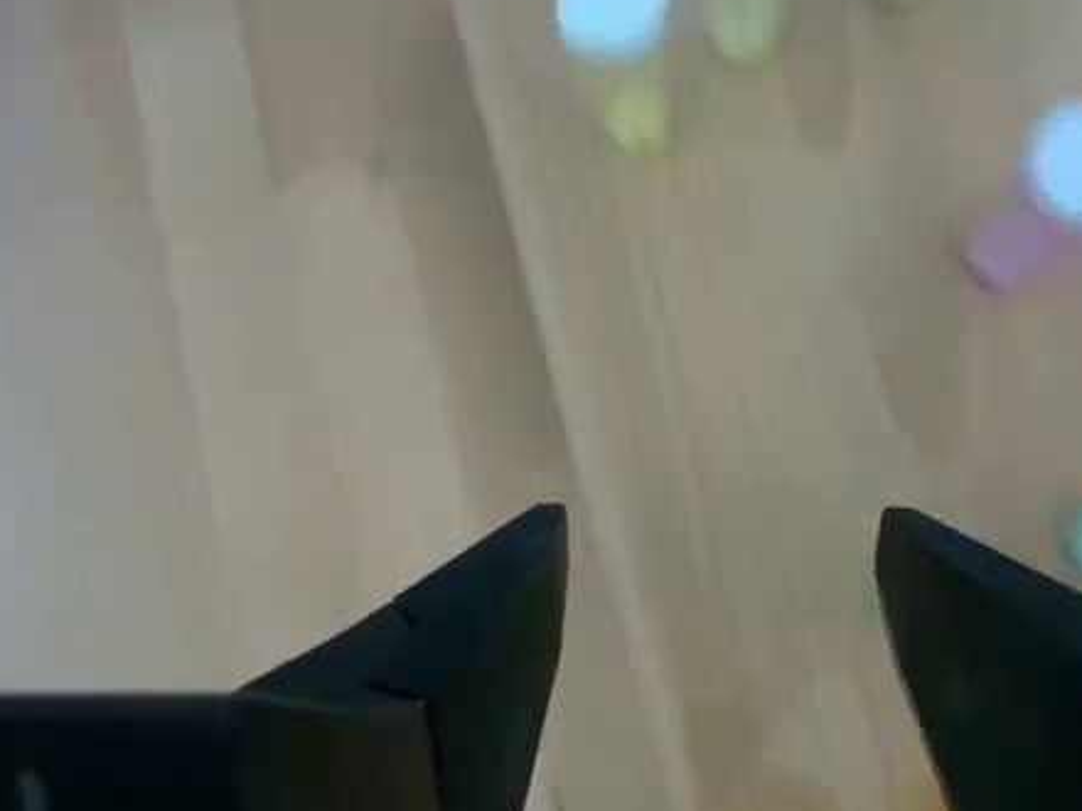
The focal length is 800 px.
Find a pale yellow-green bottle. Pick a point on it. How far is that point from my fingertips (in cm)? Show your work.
Where the fingertips would meet: pixel (724, 551), depth ≈ 11.0 cm
Pale yellow-green bottle: pixel (734, 35), depth ≈ 23.5 cm
Forward = object depth - fingertip depth = 23.5 - 11.0 = 12.5 cm
Right of the fingertips ≈ 1.4 cm
Down from the fingertips ≈ -13.0 cm
Total distance = sqrt(forward^2 + right^2 + down^2) = sqrt(12.5^2 + 1.4^2 + (-13.0)^2) = 18.1 cm
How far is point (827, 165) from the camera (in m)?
0.240
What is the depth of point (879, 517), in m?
0.225
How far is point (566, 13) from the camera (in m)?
0.186
